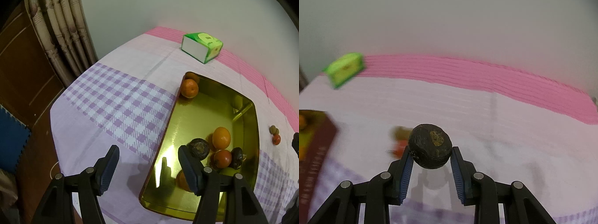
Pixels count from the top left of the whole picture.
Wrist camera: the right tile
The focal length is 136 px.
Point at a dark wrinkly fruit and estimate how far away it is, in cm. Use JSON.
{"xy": [430, 146], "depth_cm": 10.6}
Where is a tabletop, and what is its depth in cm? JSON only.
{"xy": [497, 142], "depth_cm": 19.8}
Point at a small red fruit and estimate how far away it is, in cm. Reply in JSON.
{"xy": [399, 149], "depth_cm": 17.6}
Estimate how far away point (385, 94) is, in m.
0.297
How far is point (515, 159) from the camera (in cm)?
17.2
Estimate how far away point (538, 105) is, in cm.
24.8
